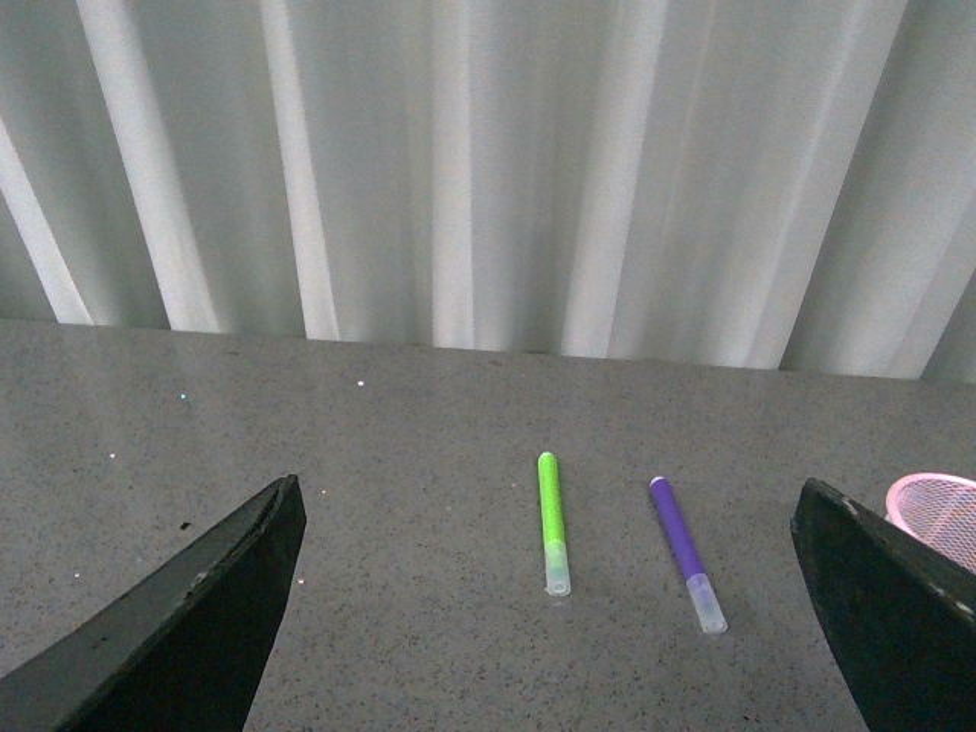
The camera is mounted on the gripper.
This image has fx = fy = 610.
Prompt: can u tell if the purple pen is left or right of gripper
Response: It's right for the purple pen.

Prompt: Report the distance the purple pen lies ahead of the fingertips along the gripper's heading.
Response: Still 19.6 cm.

